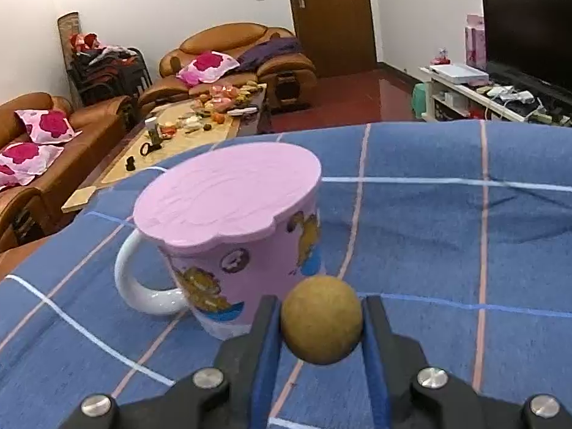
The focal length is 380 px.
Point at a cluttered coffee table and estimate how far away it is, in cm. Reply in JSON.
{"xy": [185, 132], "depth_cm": 164.8}
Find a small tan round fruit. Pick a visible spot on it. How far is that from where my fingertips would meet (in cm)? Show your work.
Where the fingertips would meet: at (319, 311), depth ≈ 13.1 cm
Small tan round fruit: at (322, 322), depth ≈ 10.2 cm
Forward = object depth - fingertip depth = 10.2 - 13.1 = -2.9 cm
Right of the fingertips ≈ 0.1 cm
Down from the fingertips ≈ -0.4 cm
Total distance = √(forward² + right² + down²) = √((-2.9)² + 0.1² + (-0.4)²) = 2.9 cm
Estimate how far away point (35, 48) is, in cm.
275.7
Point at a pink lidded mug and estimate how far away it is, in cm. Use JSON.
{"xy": [234, 236], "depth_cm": 15.1}
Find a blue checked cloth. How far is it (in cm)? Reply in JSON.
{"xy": [515, 236], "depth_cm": 22.1}
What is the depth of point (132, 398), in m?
0.17
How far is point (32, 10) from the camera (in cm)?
262.1
